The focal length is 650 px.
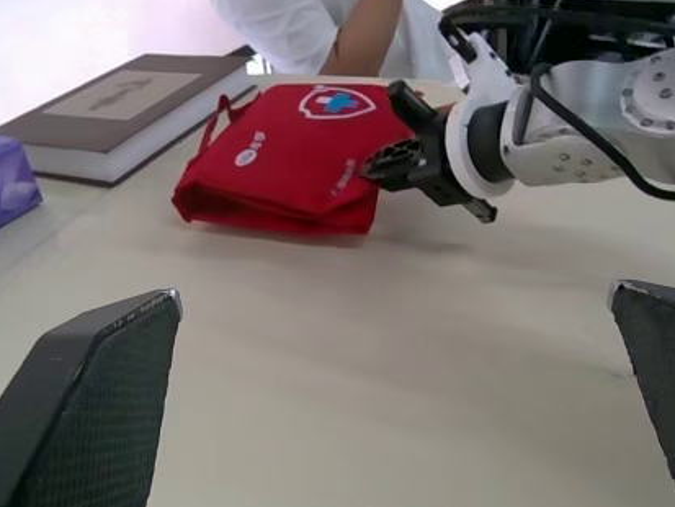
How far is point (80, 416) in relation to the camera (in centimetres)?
6.7

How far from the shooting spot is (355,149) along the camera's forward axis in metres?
0.48

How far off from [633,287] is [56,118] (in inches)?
24.88

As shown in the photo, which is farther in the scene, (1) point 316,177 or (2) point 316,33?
(2) point 316,33

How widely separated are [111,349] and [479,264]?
1.193 ft

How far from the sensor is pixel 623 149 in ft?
1.00

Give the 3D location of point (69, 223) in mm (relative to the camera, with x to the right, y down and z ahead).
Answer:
(-219, -25, 524)

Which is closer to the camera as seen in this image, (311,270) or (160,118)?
(311,270)

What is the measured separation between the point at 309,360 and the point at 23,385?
29.4 centimetres

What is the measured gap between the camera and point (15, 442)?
2.41 inches

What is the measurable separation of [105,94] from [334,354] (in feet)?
1.48

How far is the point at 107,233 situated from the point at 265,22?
57.6cm

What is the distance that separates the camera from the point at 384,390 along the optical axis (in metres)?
0.34

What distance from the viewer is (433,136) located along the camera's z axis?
38.5cm

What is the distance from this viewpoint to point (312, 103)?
20.68 inches

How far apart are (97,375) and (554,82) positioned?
0.30 metres

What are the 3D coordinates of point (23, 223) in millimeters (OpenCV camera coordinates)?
(-260, -25, 531)

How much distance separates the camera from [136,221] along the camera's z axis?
51.6 cm

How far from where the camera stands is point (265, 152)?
0.49 metres

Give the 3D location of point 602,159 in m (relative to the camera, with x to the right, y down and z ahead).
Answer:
(0.131, -0.046, 0.315)

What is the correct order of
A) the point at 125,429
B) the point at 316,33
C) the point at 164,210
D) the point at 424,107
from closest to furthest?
1. the point at 125,429
2. the point at 424,107
3. the point at 164,210
4. the point at 316,33

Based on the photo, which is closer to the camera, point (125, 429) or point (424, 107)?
point (125, 429)

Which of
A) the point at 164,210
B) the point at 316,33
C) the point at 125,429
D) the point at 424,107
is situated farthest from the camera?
the point at 316,33
